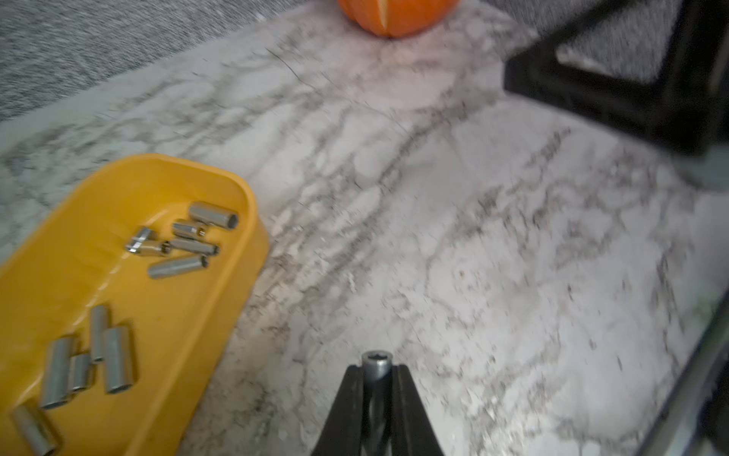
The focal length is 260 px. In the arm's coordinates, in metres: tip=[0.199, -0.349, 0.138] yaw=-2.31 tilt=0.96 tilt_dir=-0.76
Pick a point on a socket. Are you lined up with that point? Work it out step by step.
Socket: pixel (376, 361)
Where the gripper would land, going straight down: (368, 376)
Error right in the image ≈ 0.001 m
Error up in the image ≈ 0.003 m
Image right, in the arm's axes = (cos(yaw), sin(yaw)) = (cos(-2.31), sin(-2.31)) = (-0.674, -0.739)
Image up, in the arm's axes = (-sin(yaw), cos(yaw)) = (0.739, -0.674)
Move = error right · image right + error up · image up = 0.001 · (-0.674, -0.739) + 0.003 · (0.739, -0.674) = (0.002, -0.003) m
New position = tip + move = (0.199, -0.349) + (0.002, -0.003) = (0.201, -0.352) m
Distance to move = √(0.002² + (-0.003)²) = 0.004 m
Lined up (within 0.02 m)? 0.004 < 0.02, so yes
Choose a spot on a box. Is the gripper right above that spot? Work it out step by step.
Box: pixel (138, 190)
Where the gripper would land, going straight down: (368, 376)
Error right in the image ≈ -0.220 m
Error up in the image ≈ 0.146 m
Image right, in the arm's axes = (cos(yaw), sin(yaw)) = (cos(-2.31), sin(-2.31)) = (-0.674, -0.739)
Image up, in the arm's axes = (-sin(yaw), cos(yaw)) = (0.739, -0.674)
Move = error right · image right + error up · image up = -0.220 · (-0.674, -0.739) + 0.146 · (0.739, -0.674) = (0.256, 0.064) m
New position = tip + move = (0.199, -0.349) + (0.256, 0.064) = (0.455, -0.285) m
Distance to move = √(0.256² + 0.064²) = 0.264 m
Lined up (within 0.02 m)? 0.264 ≥ 0.02, so no
